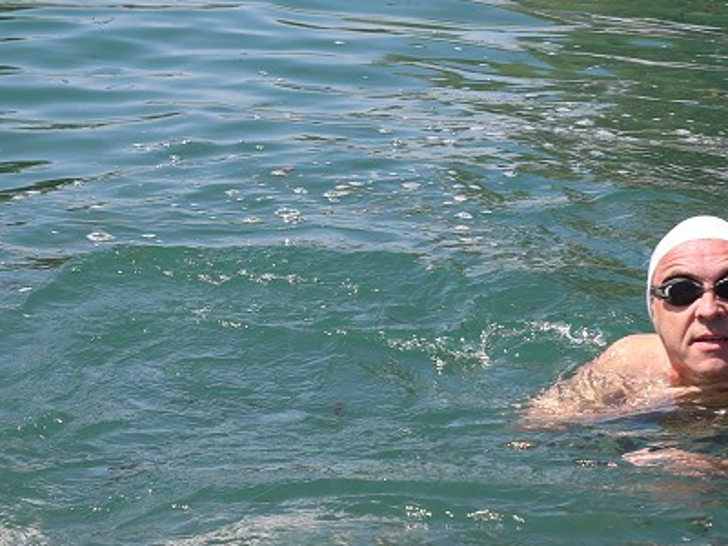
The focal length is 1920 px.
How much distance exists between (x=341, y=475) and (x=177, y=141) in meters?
2.96

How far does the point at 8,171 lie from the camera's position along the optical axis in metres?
7.82

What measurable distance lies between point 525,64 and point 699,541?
4.32m

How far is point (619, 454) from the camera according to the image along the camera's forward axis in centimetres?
560

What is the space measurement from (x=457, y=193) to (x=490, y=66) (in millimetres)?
1659

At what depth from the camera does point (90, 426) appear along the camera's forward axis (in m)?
5.88

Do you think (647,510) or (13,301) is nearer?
(647,510)

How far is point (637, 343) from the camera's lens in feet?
20.1

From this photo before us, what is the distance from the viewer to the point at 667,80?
28.6 ft

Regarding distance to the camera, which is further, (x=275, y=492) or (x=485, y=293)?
(x=485, y=293)

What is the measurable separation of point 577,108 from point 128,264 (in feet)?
7.87

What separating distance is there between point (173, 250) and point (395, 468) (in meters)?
1.78

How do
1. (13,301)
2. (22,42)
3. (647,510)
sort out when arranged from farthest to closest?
(22,42), (13,301), (647,510)

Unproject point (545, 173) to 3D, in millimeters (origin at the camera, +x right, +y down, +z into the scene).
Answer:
(724, -396, 7658)

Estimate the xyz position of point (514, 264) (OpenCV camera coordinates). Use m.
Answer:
(0.54, -0.03, 6.93)

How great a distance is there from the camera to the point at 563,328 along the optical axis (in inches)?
259

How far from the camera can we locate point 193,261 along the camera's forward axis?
6.96 m

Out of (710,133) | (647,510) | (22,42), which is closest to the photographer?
(647,510)

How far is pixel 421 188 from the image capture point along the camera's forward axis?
758 cm

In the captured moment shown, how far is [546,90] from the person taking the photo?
8.65 meters

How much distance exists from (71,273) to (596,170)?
2165 mm

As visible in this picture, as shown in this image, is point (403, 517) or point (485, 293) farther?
point (485, 293)

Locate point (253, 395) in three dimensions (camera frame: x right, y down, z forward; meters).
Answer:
(-0.34, 0.38, 6.08)
